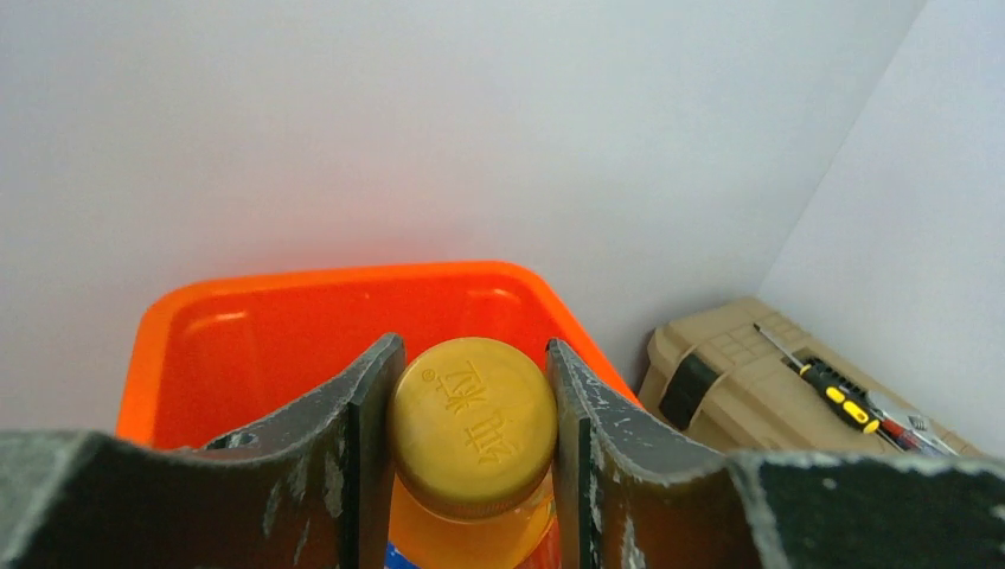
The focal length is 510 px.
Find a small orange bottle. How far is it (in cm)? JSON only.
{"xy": [472, 415], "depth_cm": 11.0}
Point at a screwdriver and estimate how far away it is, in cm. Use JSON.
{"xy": [839, 391], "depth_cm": 62.5}
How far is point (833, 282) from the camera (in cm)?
76.9
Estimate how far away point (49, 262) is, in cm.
34.2
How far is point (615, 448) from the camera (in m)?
0.072
